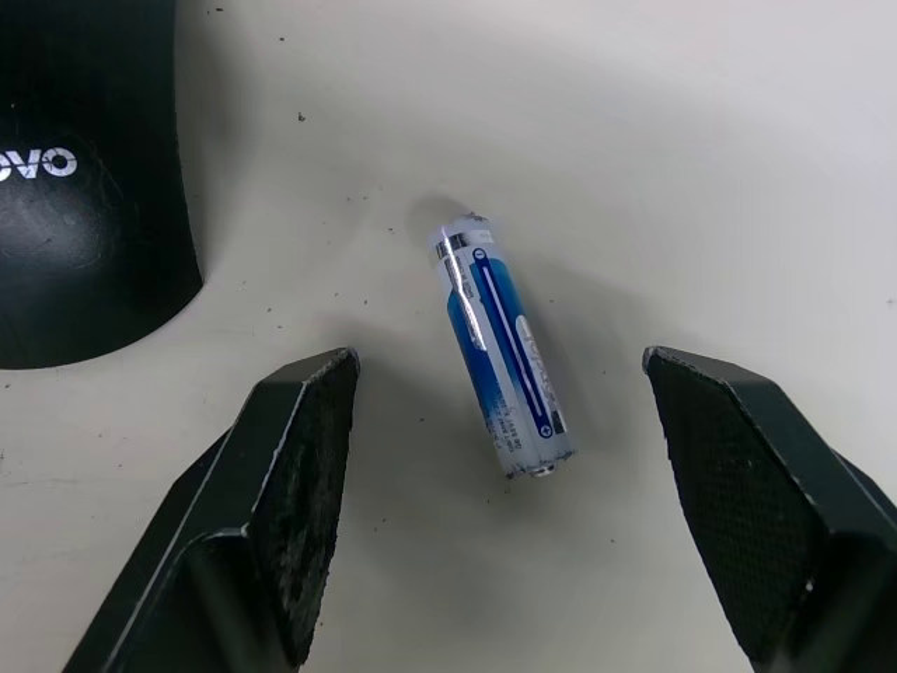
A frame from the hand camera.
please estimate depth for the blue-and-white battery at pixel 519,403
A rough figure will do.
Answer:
about 0.10 meters
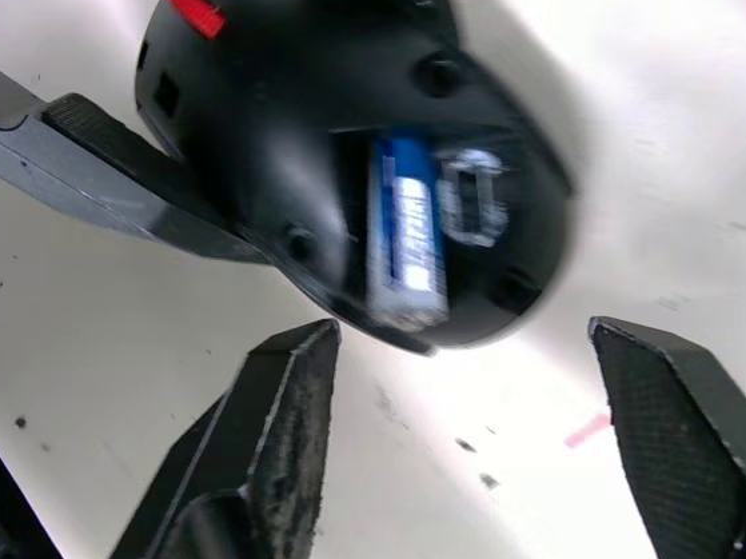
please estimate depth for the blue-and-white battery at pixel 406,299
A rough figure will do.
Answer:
about 0.10 meters
